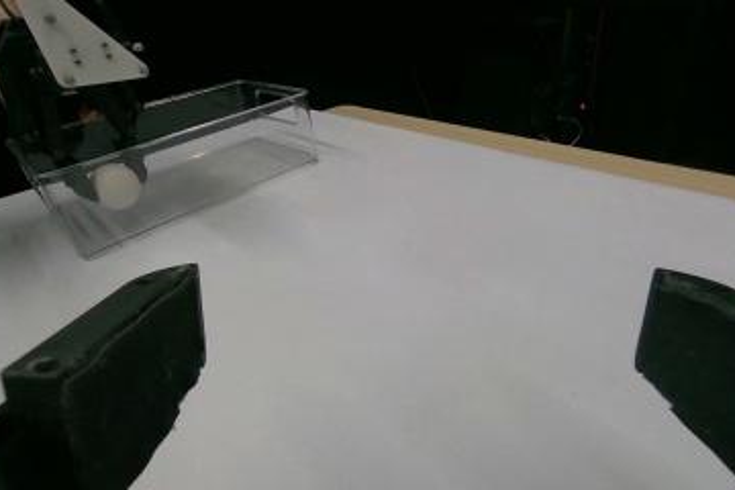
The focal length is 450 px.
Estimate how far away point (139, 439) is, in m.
0.07
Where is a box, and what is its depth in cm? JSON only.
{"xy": [219, 143], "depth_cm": 42.4}
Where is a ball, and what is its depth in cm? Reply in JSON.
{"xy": [117, 186], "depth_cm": 37.4}
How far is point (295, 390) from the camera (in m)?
0.23
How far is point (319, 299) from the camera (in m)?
0.29
